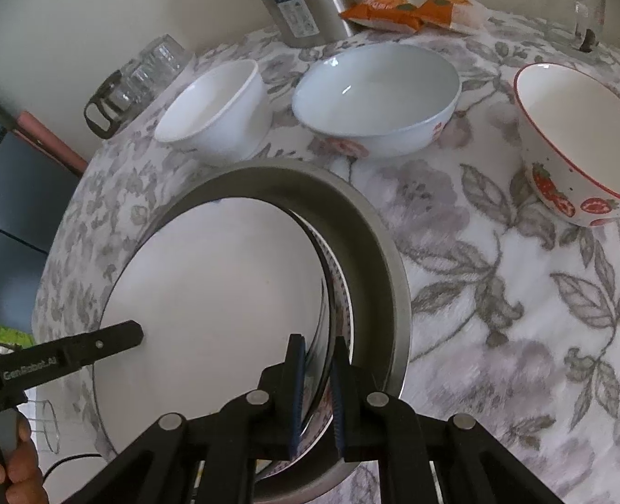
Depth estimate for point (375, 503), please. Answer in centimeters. 11.0 centimeters
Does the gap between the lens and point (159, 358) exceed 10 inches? No
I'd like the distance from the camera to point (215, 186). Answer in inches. 8.2 inches
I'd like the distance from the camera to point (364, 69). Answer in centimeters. 19.3 centimeters
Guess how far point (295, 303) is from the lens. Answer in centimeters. 14.4 centimeters
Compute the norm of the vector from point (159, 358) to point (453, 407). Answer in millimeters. 191 millimeters
